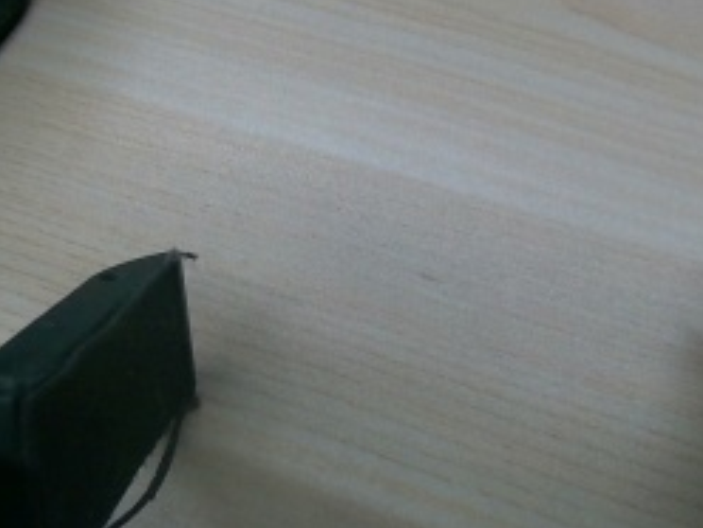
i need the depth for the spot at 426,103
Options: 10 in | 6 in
6 in
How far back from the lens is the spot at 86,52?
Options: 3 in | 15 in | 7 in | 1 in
7 in
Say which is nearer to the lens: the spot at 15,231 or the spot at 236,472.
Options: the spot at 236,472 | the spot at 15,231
the spot at 236,472
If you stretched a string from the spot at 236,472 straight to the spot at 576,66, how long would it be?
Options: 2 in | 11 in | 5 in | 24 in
5 in
